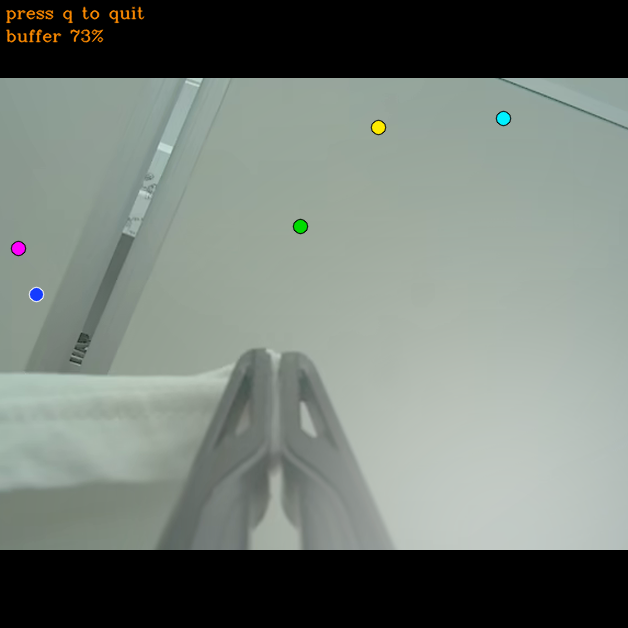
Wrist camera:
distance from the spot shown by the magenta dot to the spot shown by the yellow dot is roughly 45.0 cm
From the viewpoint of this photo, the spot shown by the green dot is 61.5 cm away.
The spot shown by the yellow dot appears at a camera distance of 65.5 cm.
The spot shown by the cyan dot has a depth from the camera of 66.3 cm.
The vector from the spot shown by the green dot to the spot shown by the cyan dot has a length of 27.5 cm.
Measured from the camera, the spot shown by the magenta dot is 60.5 cm away.
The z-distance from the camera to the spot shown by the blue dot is 60.1 cm.
